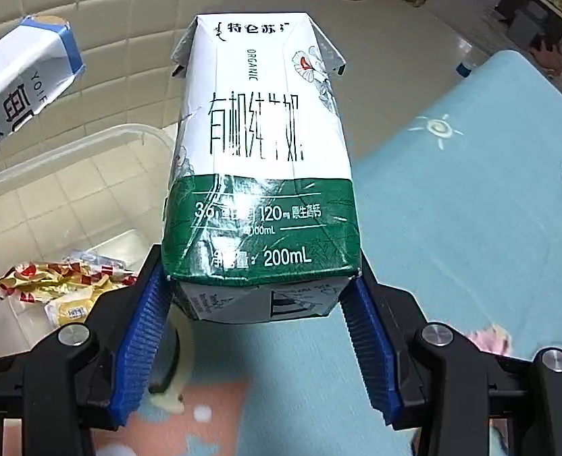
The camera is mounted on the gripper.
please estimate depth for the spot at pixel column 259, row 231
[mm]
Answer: The camera is 98 millimetres from the spot at pixel column 259, row 231.
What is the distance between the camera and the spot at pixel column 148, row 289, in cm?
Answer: 9.3 centimetres from the camera.
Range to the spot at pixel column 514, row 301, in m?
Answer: It's roughly 0.239 metres from the lens.
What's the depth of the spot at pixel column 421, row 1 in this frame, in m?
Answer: Somewhere near 2.200 metres.
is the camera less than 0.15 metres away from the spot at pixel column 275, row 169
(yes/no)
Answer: yes
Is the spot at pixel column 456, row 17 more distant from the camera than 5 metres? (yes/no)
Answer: no
